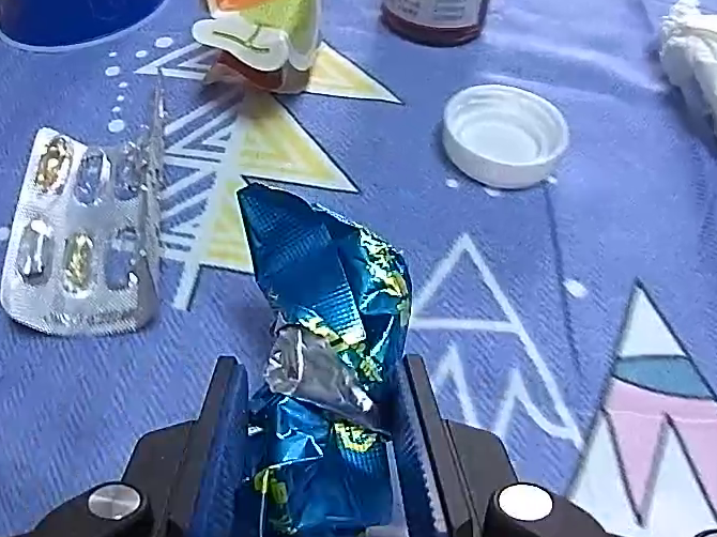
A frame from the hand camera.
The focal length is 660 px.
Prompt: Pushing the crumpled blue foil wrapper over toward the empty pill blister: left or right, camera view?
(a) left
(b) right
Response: a

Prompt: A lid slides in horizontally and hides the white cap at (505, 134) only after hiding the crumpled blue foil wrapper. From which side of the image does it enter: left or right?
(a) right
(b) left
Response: b

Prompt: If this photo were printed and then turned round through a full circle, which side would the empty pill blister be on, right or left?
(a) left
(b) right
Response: a

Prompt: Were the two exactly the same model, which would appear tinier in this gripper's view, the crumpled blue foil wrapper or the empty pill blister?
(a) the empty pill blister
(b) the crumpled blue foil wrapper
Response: a

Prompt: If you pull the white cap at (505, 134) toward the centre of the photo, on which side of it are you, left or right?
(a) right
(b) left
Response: b

